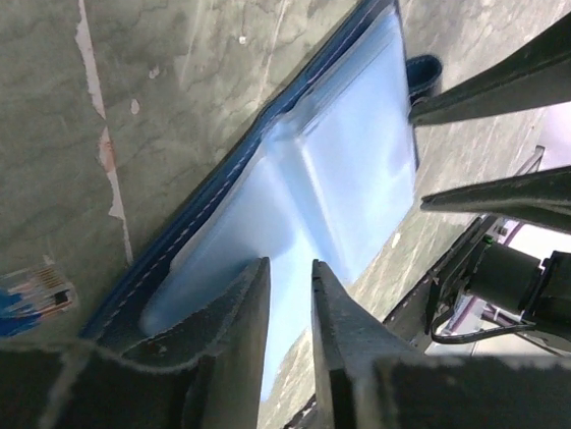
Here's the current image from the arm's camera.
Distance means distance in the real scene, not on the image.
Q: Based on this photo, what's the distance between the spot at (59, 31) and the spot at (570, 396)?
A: 3.8 in
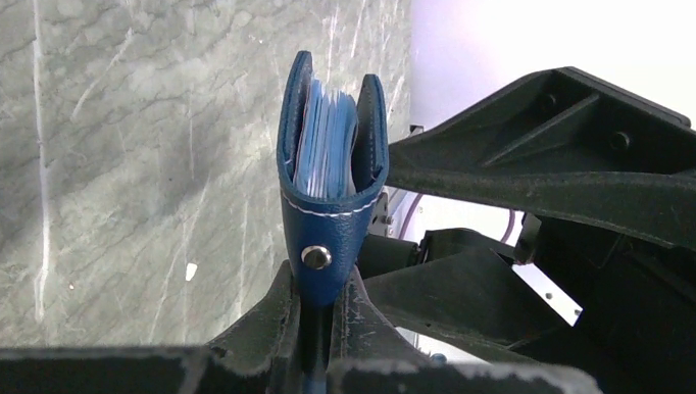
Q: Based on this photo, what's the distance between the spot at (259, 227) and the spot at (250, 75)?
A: 3.8 in
